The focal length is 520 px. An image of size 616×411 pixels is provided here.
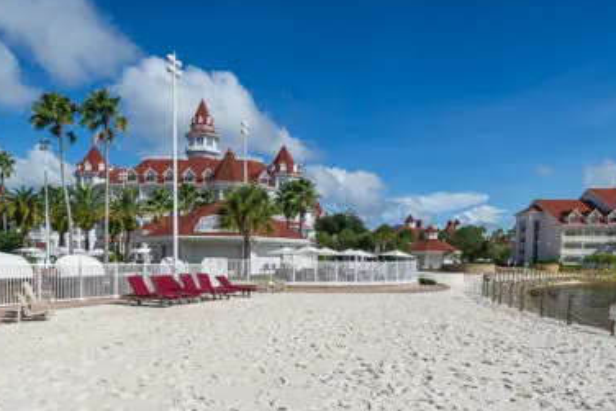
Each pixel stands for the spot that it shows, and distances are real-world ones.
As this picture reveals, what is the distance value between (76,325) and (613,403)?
1084 cm

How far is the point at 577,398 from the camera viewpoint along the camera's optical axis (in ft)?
19.8

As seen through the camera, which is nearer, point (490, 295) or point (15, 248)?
point (490, 295)

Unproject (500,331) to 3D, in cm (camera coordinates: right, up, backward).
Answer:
(470, -317, -1256)

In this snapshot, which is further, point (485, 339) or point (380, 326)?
point (380, 326)

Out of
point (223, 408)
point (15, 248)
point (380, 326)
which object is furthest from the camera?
point (15, 248)

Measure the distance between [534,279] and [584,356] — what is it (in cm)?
4732

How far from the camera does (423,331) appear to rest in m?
12.2

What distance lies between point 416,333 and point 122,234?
149ft

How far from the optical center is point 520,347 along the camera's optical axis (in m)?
9.96

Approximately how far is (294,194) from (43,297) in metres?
36.9

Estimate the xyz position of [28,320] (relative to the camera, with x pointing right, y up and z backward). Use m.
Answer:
(-7.03, -2.94, -12.58)

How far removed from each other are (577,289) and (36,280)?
46382mm

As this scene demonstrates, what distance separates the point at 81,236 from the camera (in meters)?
66.9

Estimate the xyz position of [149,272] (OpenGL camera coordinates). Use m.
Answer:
(-6.87, -3.04, -22.15)

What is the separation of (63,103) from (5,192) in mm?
41477

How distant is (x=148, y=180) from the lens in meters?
72.6

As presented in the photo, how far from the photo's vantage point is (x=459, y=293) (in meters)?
29.7

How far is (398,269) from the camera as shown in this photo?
3467 cm

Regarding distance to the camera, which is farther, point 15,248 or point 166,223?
point 15,248

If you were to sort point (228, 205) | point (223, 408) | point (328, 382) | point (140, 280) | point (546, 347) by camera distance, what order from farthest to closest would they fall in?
point (228, 205) > point (140, 280) > point (546, 347) > point (328, 382) > point (223, 408)

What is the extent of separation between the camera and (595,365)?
8.28 meters

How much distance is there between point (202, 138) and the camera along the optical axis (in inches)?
2966
